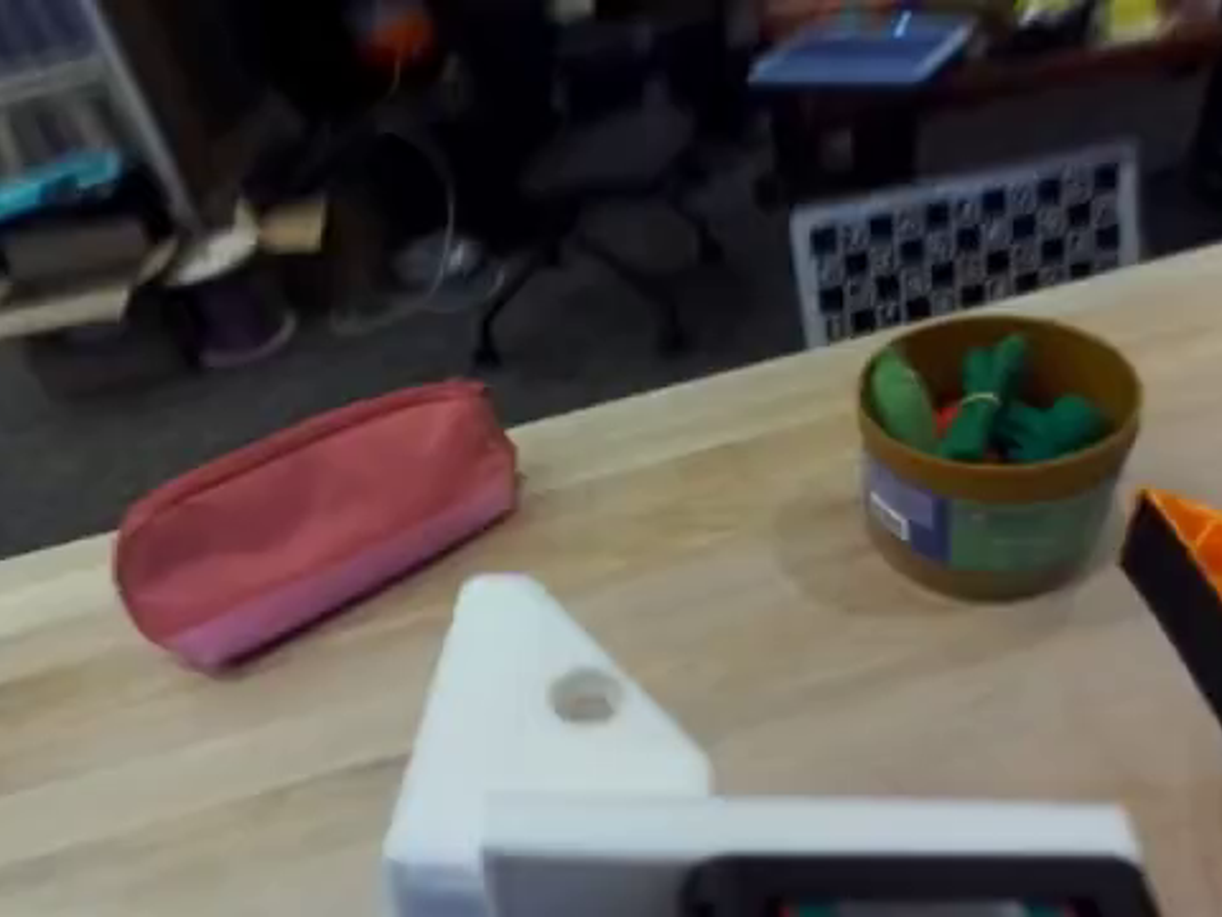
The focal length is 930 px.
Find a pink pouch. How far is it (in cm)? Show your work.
Location: (311, 518)
Endpoints: (270, 433), (358, 600)
Apparent size = √((358 − 270)² + (600 − 433)²) = 189 px
True size ≈ 11.2 cm
Distance from the camera = focal length × true size ÷ apparent size = 930 × 11.2 ÷ 189 = 55.1 cm
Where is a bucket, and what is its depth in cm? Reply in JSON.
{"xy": [999, 520], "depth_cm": 44.3}
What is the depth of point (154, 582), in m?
0.523
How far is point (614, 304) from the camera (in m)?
2.724
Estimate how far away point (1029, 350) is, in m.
0.518
